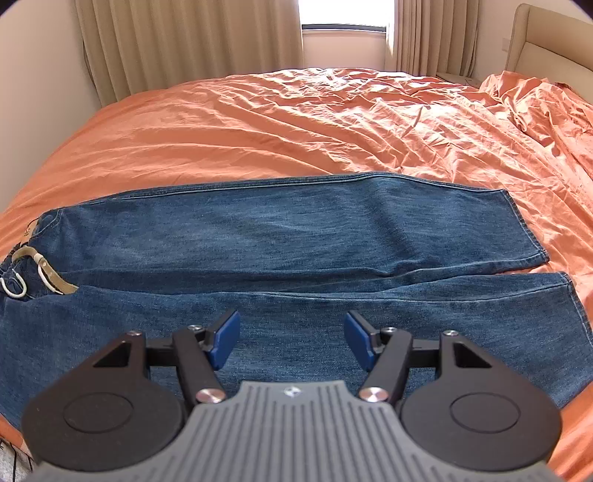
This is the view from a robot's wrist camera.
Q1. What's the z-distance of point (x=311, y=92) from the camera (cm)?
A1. Roughly 76.3 centimetres.

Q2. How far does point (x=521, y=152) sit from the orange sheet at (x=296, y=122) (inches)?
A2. Close to 22.2 inches.

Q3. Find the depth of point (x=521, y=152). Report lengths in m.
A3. Roughly 0.487 metres from the viewpoint.

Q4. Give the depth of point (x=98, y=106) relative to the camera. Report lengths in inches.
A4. About 59.6 inches from the camera.

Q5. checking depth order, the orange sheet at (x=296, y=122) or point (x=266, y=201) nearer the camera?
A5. That's point (x=266, y=201).

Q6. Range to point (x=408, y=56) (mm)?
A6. Depth: 1381 millimetres.

